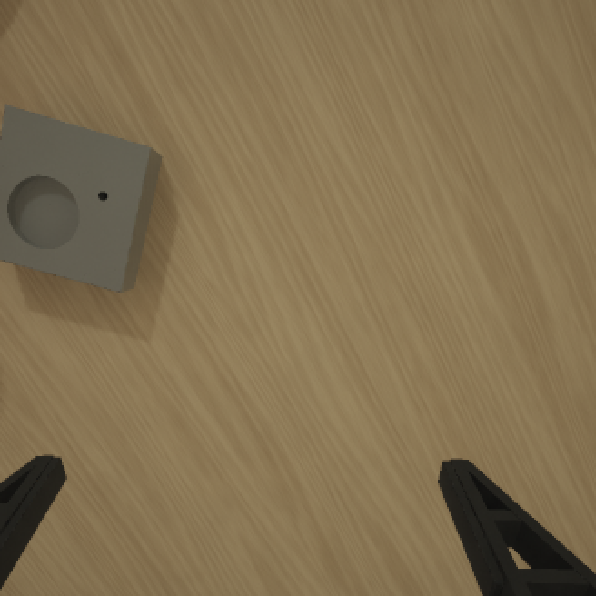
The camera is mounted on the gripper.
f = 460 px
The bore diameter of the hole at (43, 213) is 0.032 m.
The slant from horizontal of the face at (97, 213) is 0 deg.
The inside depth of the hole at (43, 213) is 0.006 m.
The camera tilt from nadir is 8 deg.
